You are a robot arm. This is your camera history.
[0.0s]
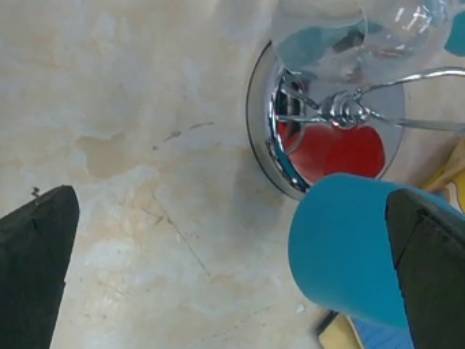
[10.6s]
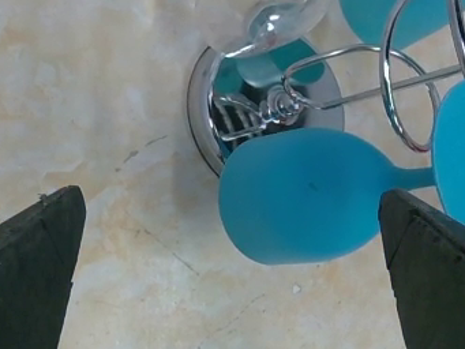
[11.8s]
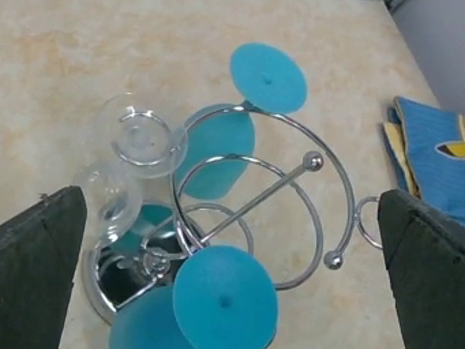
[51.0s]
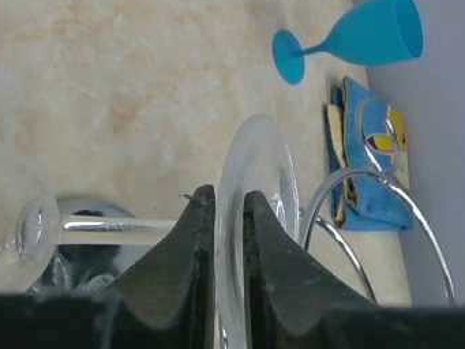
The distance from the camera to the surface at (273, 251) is 10.0 cm.
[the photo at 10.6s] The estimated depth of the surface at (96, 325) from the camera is 36.5 cm.
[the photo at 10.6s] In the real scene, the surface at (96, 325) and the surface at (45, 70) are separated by 17.7 cm, point to point.
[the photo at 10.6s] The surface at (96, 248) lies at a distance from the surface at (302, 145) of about 16.8 cm.
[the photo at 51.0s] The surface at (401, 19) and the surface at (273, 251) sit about 60.1 cm from each other.
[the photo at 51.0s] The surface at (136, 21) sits 49.4 cm from the camera.
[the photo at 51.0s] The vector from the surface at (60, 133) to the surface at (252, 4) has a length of 33.2 cm.
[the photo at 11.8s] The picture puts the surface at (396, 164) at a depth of 83.9 cm.
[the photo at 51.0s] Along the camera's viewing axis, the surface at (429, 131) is 90.3 cm out.
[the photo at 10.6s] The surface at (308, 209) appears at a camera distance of 27.5 cm.
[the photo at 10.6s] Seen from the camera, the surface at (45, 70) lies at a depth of 36.2 cm.
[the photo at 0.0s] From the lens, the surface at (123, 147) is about 33.5 cm away.
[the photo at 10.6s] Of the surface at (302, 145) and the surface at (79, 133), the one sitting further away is the surface at (79, 133).
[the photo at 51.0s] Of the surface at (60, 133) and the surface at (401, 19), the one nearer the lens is the surface at (60, 133).
